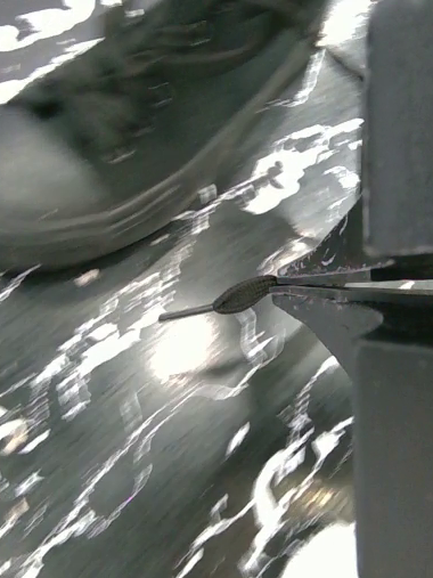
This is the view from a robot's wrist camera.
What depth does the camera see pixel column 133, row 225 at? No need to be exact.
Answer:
202 millimeters.
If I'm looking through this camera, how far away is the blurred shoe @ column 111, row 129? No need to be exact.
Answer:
189 millimeters.
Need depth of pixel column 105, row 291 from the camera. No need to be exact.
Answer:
212 millimeters.
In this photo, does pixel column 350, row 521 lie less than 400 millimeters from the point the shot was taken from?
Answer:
Yes.
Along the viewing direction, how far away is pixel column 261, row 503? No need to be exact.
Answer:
188 millimeters.
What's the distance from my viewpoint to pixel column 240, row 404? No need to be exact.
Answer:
201 millimeters.
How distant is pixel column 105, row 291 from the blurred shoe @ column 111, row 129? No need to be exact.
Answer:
74 millimeters.
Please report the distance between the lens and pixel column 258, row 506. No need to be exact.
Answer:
187 millimeters.
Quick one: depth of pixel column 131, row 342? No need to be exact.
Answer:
206 millimeters.
